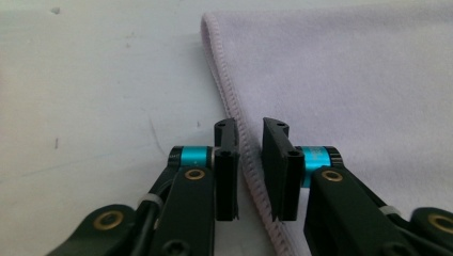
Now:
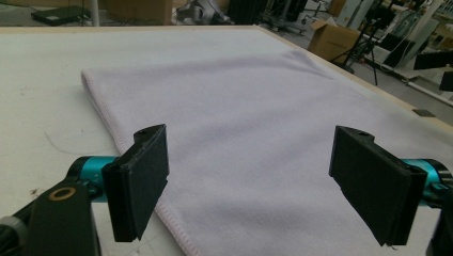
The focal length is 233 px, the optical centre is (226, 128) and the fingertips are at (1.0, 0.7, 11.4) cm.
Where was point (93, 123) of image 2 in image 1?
[213, 110]
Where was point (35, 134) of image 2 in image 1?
[138, 123]
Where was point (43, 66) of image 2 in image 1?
[154, 0]
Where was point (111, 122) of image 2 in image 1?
[237, 114]
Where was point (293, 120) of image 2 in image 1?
out of view
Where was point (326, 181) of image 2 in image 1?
out of view
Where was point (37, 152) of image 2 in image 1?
[139, 156]
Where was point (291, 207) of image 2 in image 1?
out of view
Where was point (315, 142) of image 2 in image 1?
out of view
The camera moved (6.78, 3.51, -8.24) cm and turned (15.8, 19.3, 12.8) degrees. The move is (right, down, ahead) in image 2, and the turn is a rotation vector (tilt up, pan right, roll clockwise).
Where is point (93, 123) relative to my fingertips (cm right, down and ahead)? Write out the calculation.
In image 1: (213, 110)
Lens distortion: small
Without the rotation = (213, 110) rotated by (-15.8, -19.3, -12.8) degrees = (132, 189)
Parallax in y = 189 - 123 = 66 px
Pixels from centre = 189 - 128 = 61 px
Depth = (focal length * move down - pixels from centre * move ahead) / parallax = (233 * 3.51 - 61 * (-8.24)) / 66 = (817.83 - (-502.64)) / 66 = 1320.47 / 66 = 20.0 cm
Right of the camera = (x - centre x) * depth / focal length = (93 - 226) * 20.0 / 233 = -11.4 cm
Down from the camera = (y - centre y) * depth / focal length = (123 - 128) * 20.0 / 233 = -0.4 cm
From the fingertips = (right, down, depth) - fingertips = (-11.4, -0.4, 20.0) - (1.0, 0.7, 11.4) = (-12.4, -1.1, 8.6) cm
Would the fingertips close on that exact spot? no
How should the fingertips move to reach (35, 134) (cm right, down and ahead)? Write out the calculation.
In image 1: (138, 123)
Lens distortion: small
Without the rotation = (138, 123) rotated by (-15.8, -19.3, -12.8) degrees = (33, 231)
Parallax in y = 231 - 134 = 97 px
Pixels from centre = 231 - 128 = 103 px
Depth = (focal length * move down - pixels from centre * move ahead) / parallax = (233 * 3.51 - 103 * (-8.24)) / 97 = (817.83 - (-848.72)) / 97 = 1666.55 / 97 = 17.2 cm
Right of the camera: about -14.3 cm
Down from the camera: about 0.5 cm
From the fingertips = (right, down, depth) - fingertips = (-14.3, 0.5, 17.2) - (1.0, 0.7, 11.4) = (-15.3, -0.2, 5.8) cm
Would the fingertips close on that exact spot? no
